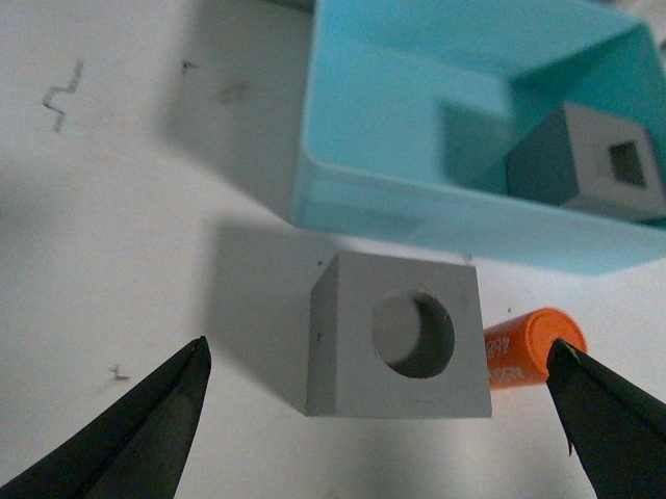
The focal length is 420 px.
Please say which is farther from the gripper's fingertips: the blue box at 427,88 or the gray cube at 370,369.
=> blue box
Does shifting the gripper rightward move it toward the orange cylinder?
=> Yes.
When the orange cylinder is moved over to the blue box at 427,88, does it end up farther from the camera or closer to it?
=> farther
